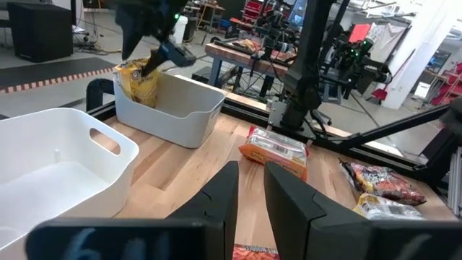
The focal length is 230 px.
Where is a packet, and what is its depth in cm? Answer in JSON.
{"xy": [267, 147], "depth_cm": 45.1}
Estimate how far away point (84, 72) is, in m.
2.81
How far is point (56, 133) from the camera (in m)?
0.30
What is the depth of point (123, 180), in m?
0.26
